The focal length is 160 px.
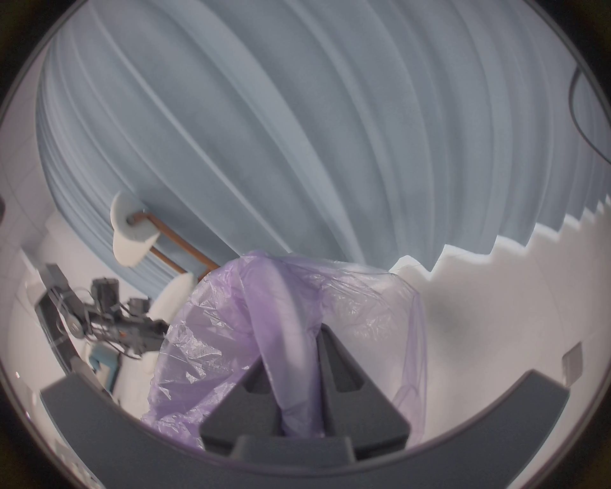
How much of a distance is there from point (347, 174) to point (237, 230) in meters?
0.389

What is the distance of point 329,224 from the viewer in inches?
20.69

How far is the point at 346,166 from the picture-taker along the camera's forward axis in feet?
1.058

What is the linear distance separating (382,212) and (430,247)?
178 mm

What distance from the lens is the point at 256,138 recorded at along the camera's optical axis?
0.347m

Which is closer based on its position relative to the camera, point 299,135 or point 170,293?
point 299,135

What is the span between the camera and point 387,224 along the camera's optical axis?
457 millimetres

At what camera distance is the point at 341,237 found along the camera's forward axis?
1.731 ft

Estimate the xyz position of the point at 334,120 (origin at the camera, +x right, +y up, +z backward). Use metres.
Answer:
(0.059, 0.242, -0.272)

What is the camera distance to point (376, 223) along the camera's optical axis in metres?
0.431

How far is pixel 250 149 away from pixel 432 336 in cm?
71.3

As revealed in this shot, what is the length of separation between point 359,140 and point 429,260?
0.411m

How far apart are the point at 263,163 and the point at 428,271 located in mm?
611

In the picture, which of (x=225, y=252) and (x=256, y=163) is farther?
(x=225, y=252)

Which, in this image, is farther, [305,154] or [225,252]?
[225,252]

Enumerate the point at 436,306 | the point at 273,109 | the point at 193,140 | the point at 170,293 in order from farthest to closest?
the point at 170,293, the point at 436,306, the point at 193,140, the point at 273,109

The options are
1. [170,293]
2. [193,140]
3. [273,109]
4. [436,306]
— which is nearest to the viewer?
[273,109]

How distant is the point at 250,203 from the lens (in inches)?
15.72

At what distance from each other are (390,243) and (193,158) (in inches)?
26.03

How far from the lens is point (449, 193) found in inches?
13.35

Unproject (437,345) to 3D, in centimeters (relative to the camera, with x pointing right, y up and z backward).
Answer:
(38.5, -29.0, -34.2)

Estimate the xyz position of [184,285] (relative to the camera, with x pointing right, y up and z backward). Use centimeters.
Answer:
(-41.2, -14.0, -47.8)

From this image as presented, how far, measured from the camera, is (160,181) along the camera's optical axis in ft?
1.483
